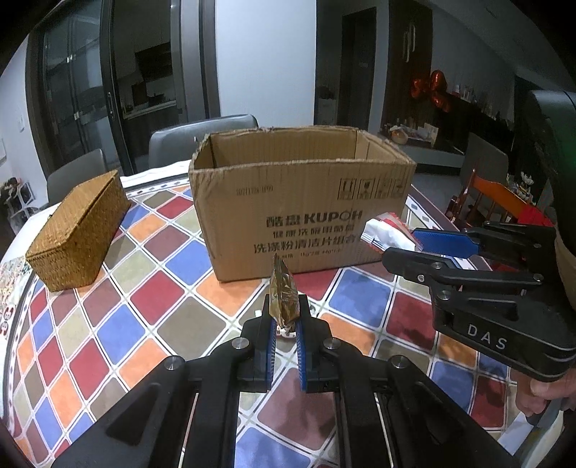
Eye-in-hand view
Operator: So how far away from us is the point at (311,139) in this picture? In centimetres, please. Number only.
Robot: 30.3
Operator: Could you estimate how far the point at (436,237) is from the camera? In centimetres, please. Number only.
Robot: 13.8
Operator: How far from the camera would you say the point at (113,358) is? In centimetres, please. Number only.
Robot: 18.2
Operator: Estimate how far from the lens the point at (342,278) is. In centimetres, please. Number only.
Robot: 28.1
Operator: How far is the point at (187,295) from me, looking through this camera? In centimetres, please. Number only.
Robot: 26.0
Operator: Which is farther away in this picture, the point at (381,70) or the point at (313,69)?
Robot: point at (381,70)
